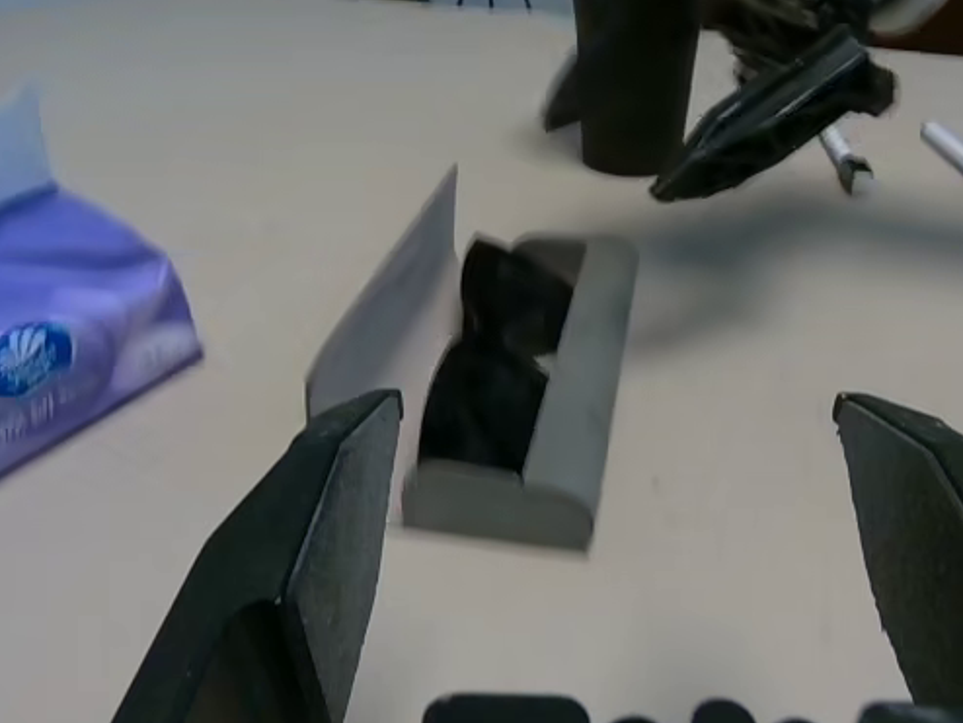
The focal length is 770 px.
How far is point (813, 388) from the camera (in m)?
0.28
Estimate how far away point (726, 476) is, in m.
0.24
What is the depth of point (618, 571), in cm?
21.4
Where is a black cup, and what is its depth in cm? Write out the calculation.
Position in the image: (634, 2)
Opposite edges: (577, 63), (694, 56)
Span in pixels = √((694 - 577)² + (63 - 56)²) = 117 px
True span ≈ 6.3 cm
Depth = focal length · true span / span in pixels = 770 · 6.3 / 117 = 41.5 cm
